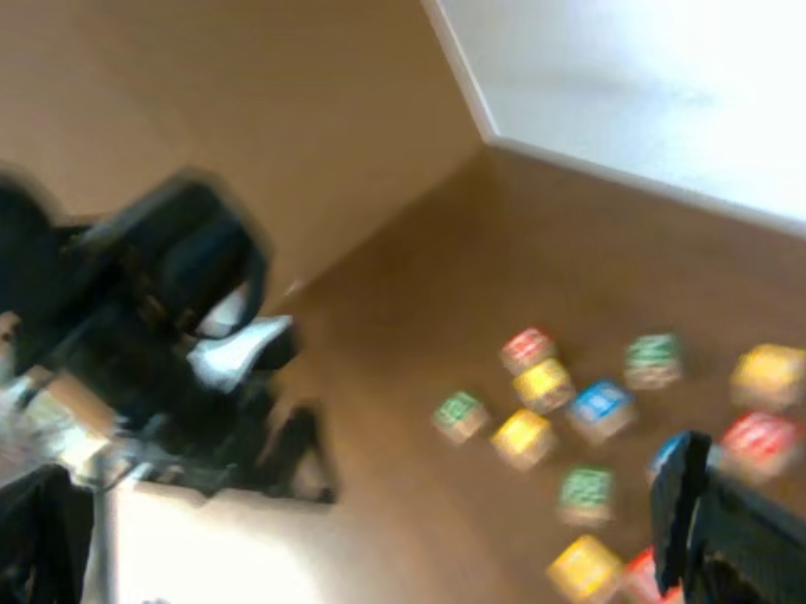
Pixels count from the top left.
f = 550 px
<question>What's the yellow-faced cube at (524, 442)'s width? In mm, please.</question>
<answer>The yellow-faced cube at (524, 442): about 50 millimeters.</answer>
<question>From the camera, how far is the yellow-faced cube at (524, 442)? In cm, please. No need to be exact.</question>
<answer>50 centimeters or so.</answer>
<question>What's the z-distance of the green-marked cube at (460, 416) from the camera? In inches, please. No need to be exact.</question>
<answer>About 21 inches.</answer>
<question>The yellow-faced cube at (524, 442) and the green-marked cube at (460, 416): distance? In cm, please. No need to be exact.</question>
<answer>I get 7 centimeters.</answer>
